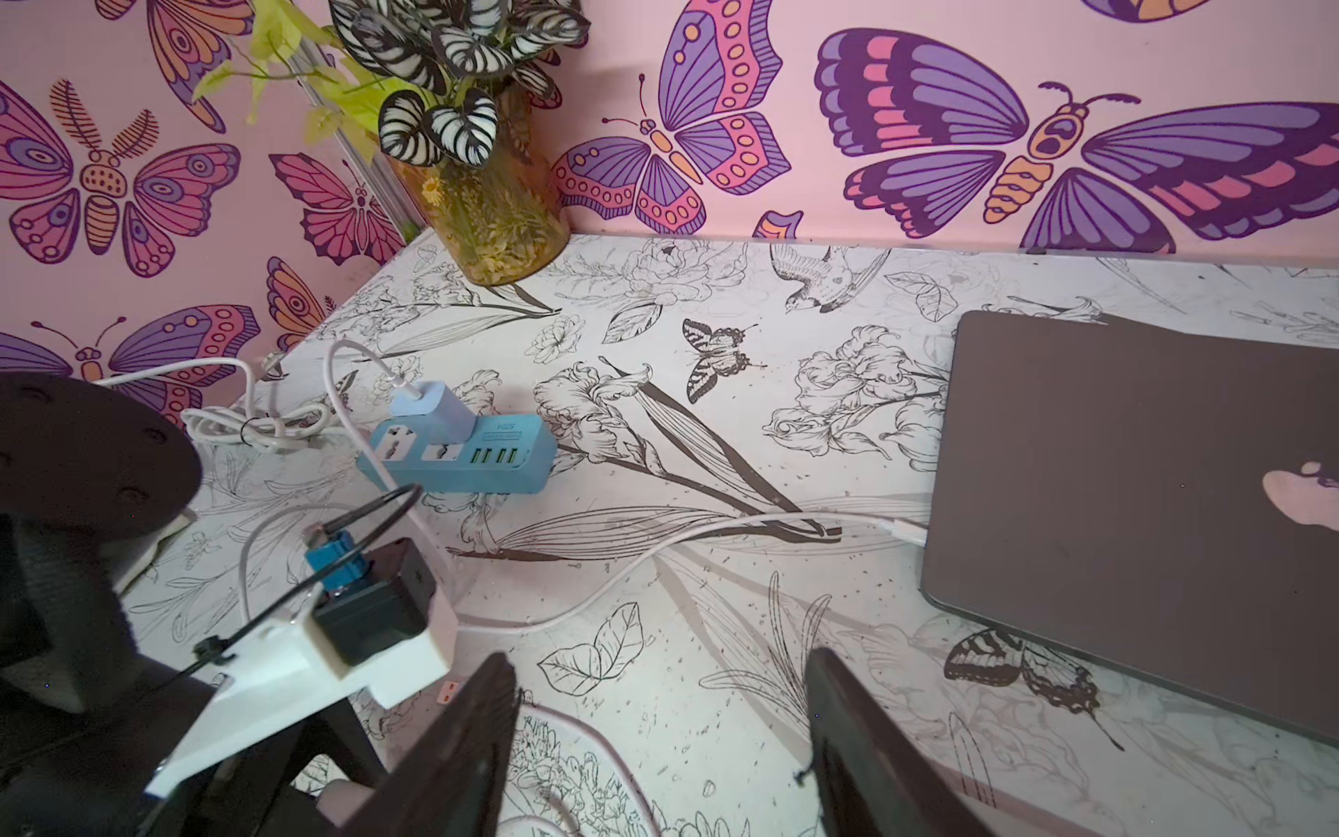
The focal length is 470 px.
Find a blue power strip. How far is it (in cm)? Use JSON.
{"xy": [499, 460], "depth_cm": 34.6}
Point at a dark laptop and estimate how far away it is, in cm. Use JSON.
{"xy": [1137, 513], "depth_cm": 24.2}
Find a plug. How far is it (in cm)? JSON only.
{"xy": [434, 413], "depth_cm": 33.8}
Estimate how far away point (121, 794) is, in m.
0.151
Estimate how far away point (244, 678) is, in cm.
16.7
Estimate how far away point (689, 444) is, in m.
0.352
